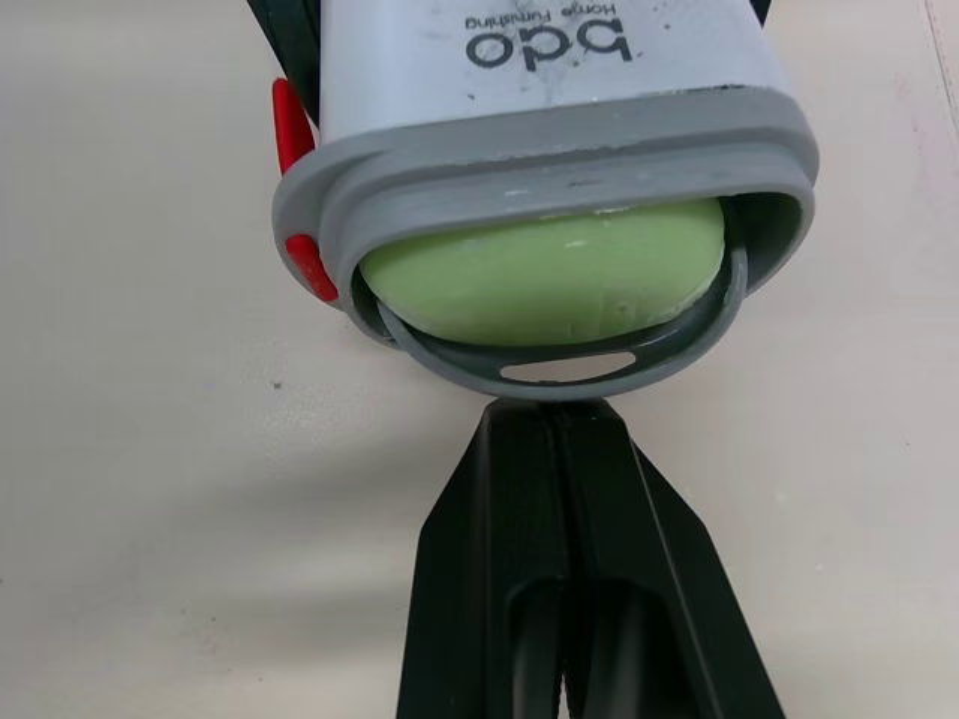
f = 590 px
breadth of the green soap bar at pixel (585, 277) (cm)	1.6
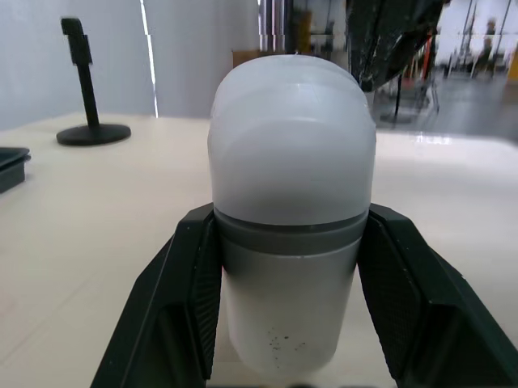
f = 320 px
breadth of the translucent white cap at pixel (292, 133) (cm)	4.0
